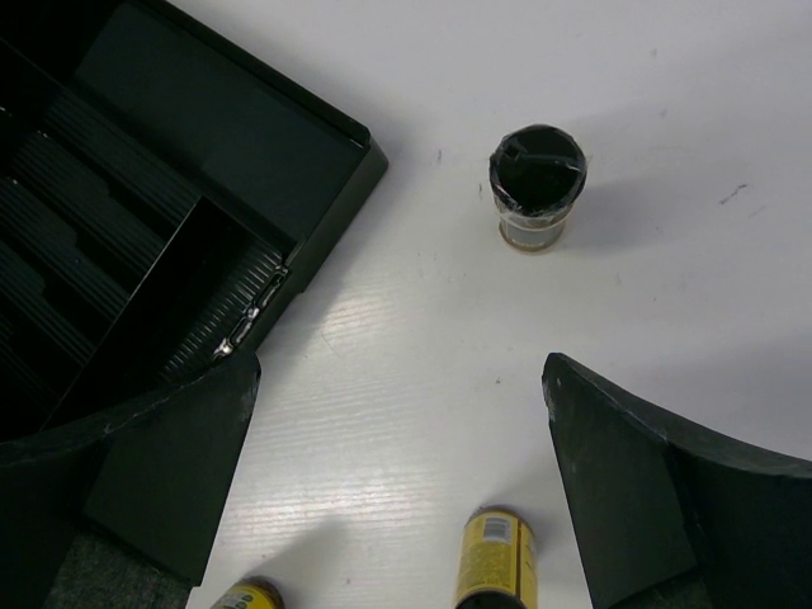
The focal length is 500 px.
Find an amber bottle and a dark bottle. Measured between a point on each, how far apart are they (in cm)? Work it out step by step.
Amber bottle: pixel (497, 565), depth ≈ 23.2 cm
Dark bottle: pixel (537, 187), depth ≈ 21.4 cm
Offset in the image plane ≈ 17.3 cm
Depth offset = 23.2 - 21.4 = 1.8 cm
Total distance = √(offset in the image plane² + depth offset²) = √(17.3² + 1.8²) = 17.4 cm
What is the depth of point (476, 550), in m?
0.251
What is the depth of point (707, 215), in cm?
29.9
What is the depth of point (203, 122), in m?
0.361
